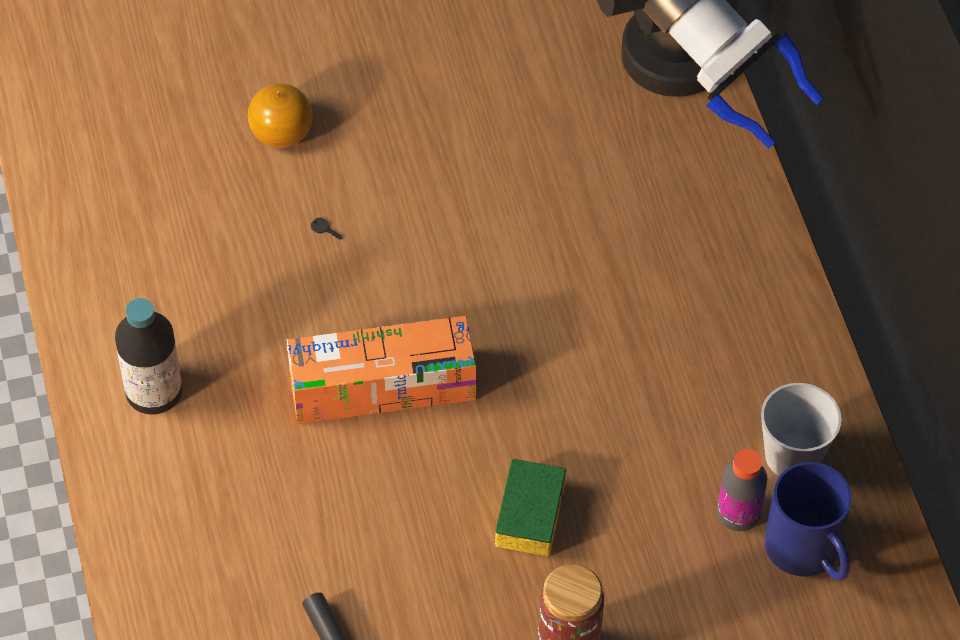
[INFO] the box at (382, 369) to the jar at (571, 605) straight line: 0.4 metres.
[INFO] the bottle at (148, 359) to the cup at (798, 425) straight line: 0.7 metres.
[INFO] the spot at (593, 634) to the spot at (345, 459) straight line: 0.4 metres.
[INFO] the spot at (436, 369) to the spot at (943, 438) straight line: 0.6 metres.
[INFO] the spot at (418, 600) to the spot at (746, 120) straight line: 0.6 metres.
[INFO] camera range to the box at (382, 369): 2.9 metres.
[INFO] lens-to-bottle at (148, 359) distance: 2.9 metres.
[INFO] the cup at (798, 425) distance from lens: 2.9 metres.
